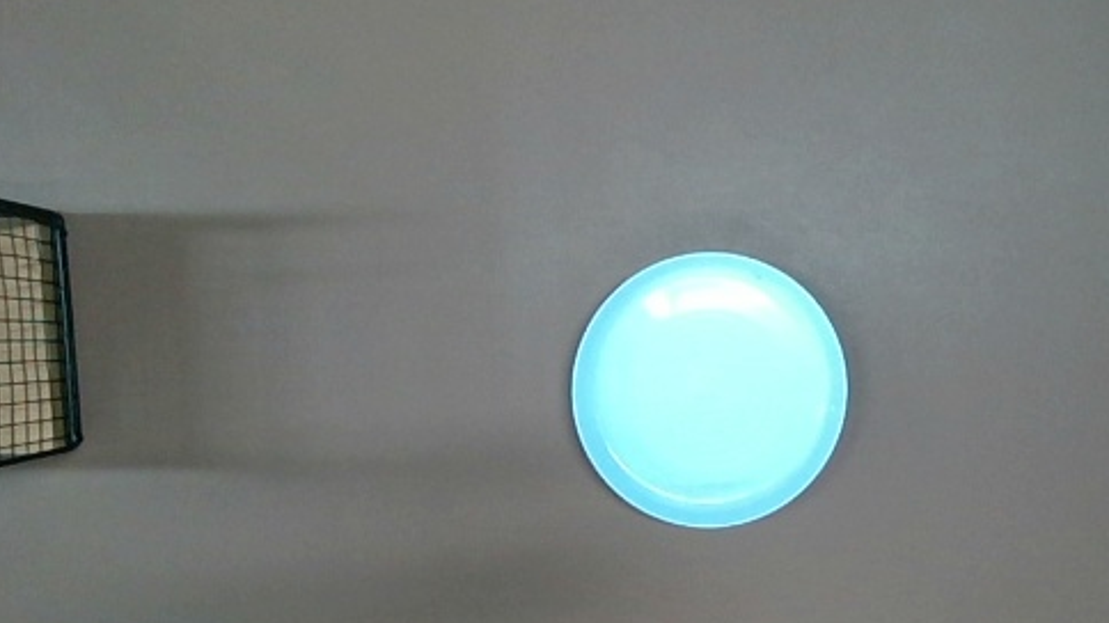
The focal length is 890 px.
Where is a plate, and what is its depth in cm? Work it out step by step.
Pixel: (709, 385)
Edge pixels: (578, 433), (839, 346)
Apparent size = √((839 − 578)² + (433 − 346)²) = 275 px
Physical size ≈ 18.5 cm
Distance from the camera = focal length × physical size / apparent size = 890 × 18.5 / 275 = 59.9 cm
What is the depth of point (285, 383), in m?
0.602
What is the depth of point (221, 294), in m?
0.593
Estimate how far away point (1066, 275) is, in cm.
60.5
